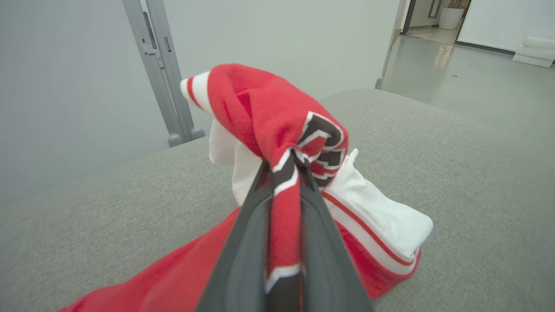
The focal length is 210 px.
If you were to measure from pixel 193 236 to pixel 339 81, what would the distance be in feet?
2.95

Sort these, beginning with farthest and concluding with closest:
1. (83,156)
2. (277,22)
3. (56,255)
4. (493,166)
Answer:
(277,22) → (83,156) → (493,166) → (56,255)

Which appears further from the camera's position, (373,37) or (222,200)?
(373,37)

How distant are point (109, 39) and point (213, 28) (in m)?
0.24

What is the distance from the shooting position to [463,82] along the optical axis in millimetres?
1833

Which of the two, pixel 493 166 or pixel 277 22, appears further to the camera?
pixel 277 22

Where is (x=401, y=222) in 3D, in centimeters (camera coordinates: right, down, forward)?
(9.6, 5.8, 16.2)

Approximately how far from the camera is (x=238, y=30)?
1.968 feet

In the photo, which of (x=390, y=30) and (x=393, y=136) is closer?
(x=393, y=136)

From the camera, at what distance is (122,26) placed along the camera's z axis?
1.491ft

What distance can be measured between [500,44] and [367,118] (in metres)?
3.42

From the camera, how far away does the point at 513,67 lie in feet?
7.07

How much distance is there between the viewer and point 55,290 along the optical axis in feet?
0.57

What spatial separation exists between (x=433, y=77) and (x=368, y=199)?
2379 mm

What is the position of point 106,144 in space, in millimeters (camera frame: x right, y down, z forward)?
(-452, -11, 544)

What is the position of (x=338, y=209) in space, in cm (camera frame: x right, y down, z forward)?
(4.2, 4.3, 14.8)

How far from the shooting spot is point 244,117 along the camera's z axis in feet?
0.31

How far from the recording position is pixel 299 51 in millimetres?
751

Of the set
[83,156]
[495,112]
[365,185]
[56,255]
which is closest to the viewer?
[365,185]

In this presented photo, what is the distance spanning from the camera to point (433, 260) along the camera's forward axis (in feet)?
0.67

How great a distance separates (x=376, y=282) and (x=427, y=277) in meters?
0.08

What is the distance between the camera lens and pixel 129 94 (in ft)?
1.72

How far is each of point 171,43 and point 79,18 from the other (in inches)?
7.10
